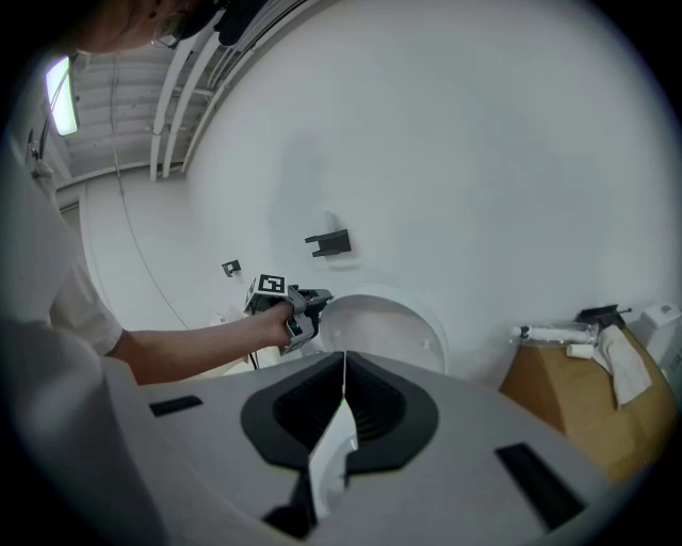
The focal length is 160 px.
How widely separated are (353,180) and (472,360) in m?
0.951

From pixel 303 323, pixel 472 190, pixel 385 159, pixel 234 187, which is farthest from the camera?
pixel 234 187

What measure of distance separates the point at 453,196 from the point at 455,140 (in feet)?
0.620

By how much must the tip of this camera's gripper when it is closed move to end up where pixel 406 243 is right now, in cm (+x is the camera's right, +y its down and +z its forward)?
(24.2, -16.8, 46.4)

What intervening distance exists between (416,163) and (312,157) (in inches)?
17.39

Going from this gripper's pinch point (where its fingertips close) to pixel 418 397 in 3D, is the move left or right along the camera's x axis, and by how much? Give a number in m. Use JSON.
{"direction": "right", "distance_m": 0.040}

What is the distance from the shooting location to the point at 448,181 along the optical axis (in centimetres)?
42.4

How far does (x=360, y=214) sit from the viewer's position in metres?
0.617

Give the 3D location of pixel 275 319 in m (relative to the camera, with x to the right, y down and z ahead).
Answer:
(-0.125, 0.082, 0.275)

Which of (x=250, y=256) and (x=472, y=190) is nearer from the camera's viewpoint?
(x=472, y=190)

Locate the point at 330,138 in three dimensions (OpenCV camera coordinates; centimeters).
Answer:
(-5.3, -56.4, 54.6)

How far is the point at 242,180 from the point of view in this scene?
903 mm

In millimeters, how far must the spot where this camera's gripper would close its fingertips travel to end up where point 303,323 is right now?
209

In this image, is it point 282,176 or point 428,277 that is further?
point 282,176

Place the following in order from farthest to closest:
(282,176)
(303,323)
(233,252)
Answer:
(233,252), (282,176), (303,323)

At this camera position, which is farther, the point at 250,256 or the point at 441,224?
the point at 250,256

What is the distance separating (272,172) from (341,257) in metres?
0.619

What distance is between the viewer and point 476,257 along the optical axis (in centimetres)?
45.8

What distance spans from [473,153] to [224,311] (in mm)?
2776

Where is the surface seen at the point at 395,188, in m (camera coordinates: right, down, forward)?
(0.185, -0.307, 0.516)

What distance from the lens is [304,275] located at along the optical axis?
35.44 inches

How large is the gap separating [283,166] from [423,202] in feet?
2.262

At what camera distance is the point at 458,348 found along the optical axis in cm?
59.1

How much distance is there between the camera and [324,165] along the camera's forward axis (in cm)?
60.8

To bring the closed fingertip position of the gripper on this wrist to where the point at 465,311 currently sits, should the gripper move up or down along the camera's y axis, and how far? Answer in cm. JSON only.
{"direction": "down", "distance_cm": 9.4}

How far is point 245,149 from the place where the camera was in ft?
2.614

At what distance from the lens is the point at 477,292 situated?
49.1 centimetres
